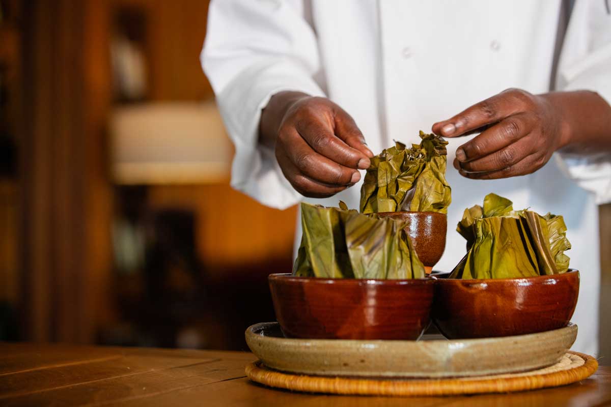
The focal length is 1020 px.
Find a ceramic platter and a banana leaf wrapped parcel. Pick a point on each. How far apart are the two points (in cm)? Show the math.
Ceramic platter: pixel (409, 354), depth ~ 92.1 cm
Banana leaf wrapped parcel: pixel (354, 245), depth ~ 96.5 cm
Gap in the image plane ~ 10.7 cm
Depth gap = 96.5 - 92.1 = 4.4 cm
Distance = sqrt(gap in the image plane**2 + depth gap**2) = sqrt(10.7**2 + 4.4**2) = 11.6 cm
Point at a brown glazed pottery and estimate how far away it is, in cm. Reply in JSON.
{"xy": [351, 307], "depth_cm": 93.2}
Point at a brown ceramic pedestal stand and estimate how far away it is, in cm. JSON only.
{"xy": [424, 233], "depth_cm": 107.6}
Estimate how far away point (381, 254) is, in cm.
97.1
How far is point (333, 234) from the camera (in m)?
0.995
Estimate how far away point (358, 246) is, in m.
0.965
